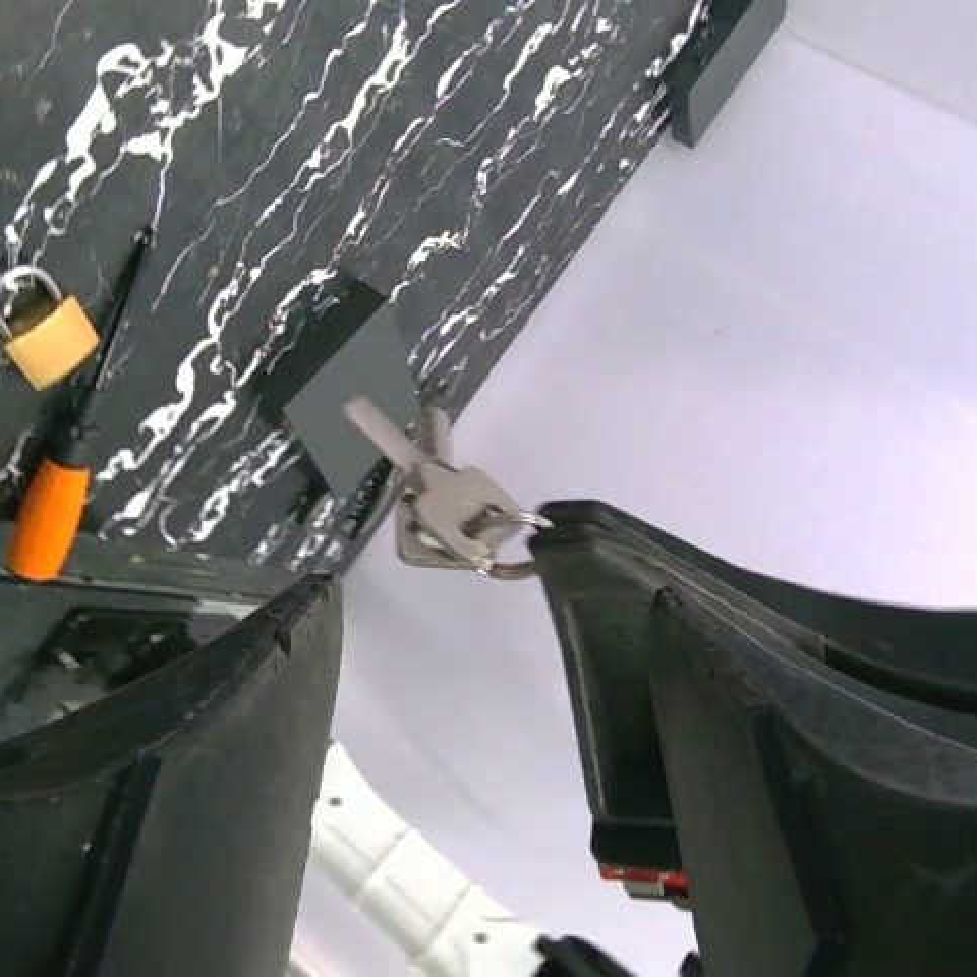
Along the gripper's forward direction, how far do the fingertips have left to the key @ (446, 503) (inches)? Around 1.1 in forward.
